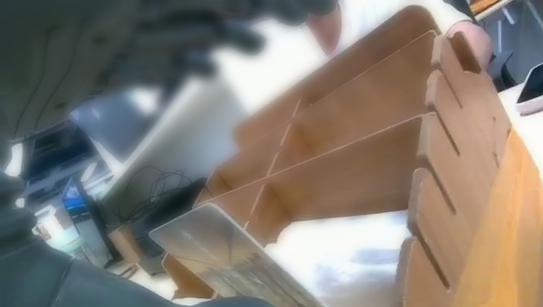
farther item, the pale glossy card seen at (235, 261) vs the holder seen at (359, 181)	the holder
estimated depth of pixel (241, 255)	9.7 cm
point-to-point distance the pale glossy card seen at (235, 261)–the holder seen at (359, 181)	8.6 cm
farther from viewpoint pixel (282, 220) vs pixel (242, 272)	pixel (282, 220)
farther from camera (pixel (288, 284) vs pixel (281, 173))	pixel (281, 173)
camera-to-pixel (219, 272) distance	11.5 cm
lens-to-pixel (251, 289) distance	11.2 cm
